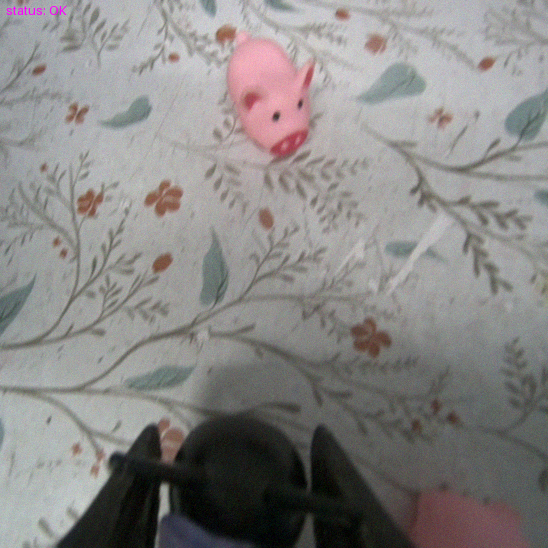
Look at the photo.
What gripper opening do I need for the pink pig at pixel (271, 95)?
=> 1.4 inches.
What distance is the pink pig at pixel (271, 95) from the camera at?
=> 4.8 inches.
